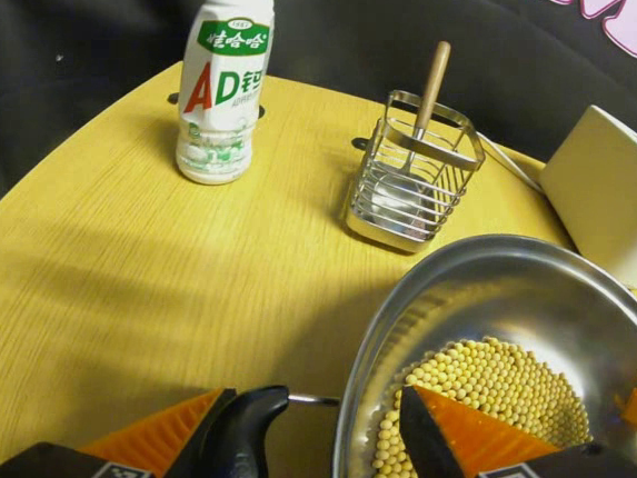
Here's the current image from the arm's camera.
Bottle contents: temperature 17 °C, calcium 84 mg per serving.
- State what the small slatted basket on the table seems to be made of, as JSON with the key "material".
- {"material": "metal"}
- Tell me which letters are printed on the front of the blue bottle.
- The bottle is white; it reads "AD".
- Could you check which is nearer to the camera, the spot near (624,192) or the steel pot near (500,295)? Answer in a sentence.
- The spot near (624,192) and the steel pot near (500,295) differ in depth, and the closer of them is the steel pot.
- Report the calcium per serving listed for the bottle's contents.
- The bottle's contents are listed as having 84 mg of calcium per serving.
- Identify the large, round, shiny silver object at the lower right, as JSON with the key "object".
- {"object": "metal pot"}
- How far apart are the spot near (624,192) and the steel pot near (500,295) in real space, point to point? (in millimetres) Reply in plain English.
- Straight-line distance, the spot near (624,192) to the steel pot near (500,295): 248 mm.
